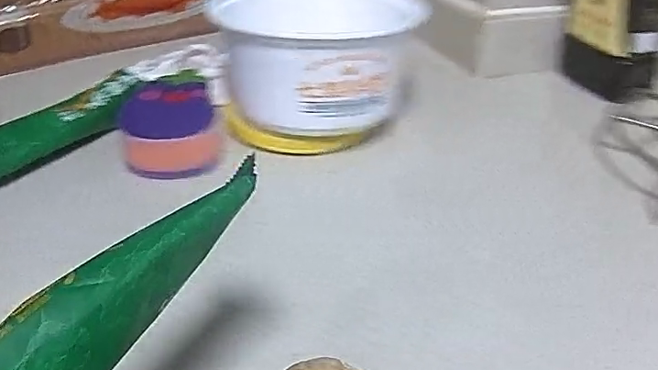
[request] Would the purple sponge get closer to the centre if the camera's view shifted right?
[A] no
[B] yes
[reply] A
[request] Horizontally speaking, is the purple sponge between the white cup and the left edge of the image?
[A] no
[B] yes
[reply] B
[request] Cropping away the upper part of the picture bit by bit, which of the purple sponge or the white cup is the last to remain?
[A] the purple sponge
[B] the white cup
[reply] A
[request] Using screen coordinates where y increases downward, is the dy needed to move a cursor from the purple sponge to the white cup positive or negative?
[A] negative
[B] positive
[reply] A
